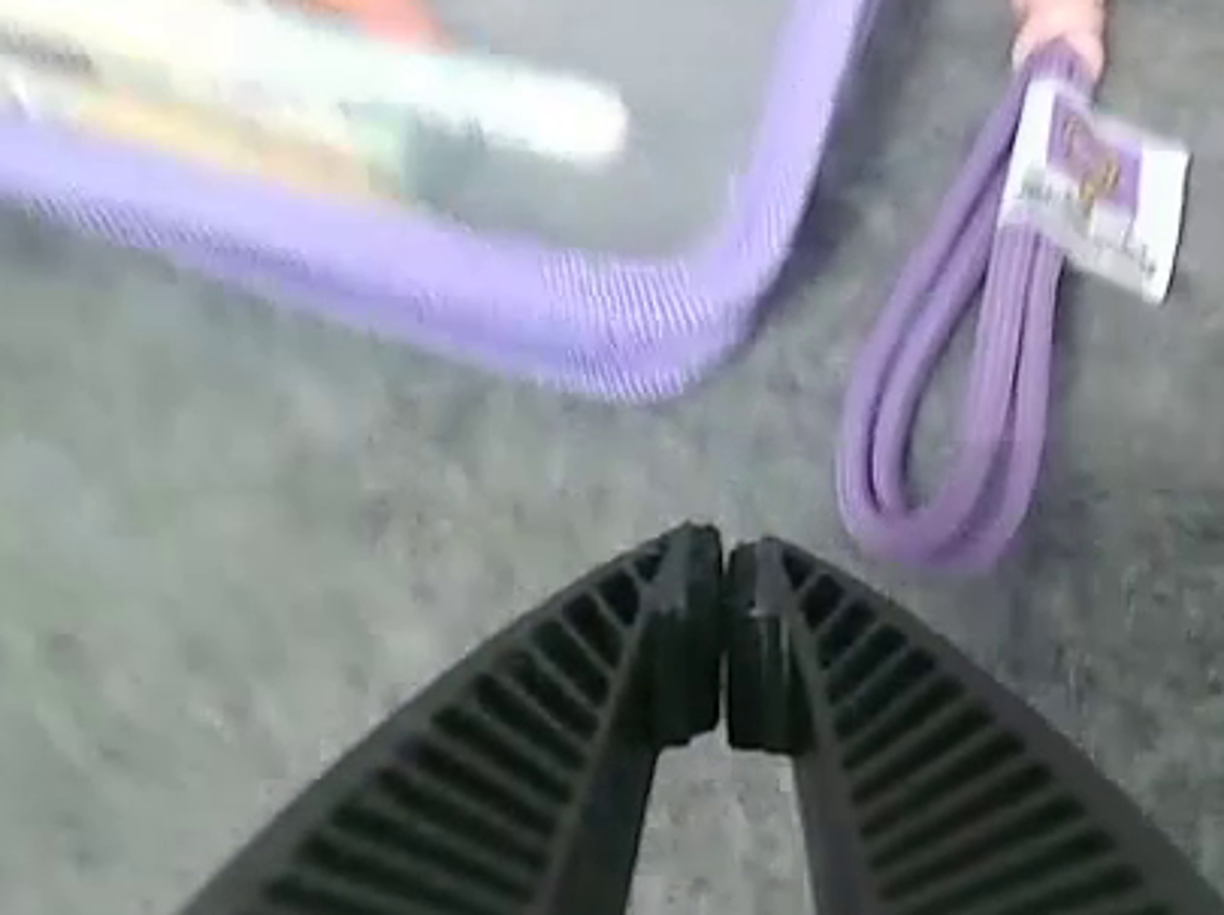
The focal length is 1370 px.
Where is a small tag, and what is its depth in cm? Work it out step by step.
Pixel: (1095, 185)
Endpoints: (1015, 145), (1180, 234)
Size in pixels = sqrt((1180 - 1015)**2 + (234 - 145)**2) = 187 px
Real size ~ 2.9 cm
Distance from the camera = focal length * real size / size in pixels = 1370 * 2.9 / 187 = 21.2 cm
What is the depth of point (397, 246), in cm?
20.5
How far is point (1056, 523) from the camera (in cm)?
19.9
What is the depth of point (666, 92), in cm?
22.9
